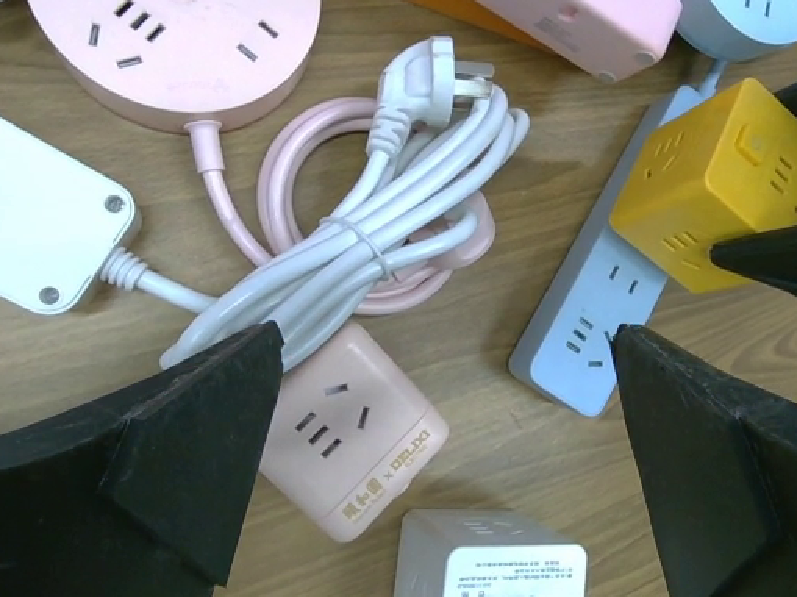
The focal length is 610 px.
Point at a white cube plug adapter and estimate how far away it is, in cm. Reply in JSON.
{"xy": [478, 571], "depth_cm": 21.9}
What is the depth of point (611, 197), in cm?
30.2
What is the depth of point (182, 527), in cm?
10.0
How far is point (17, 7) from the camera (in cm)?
22.4
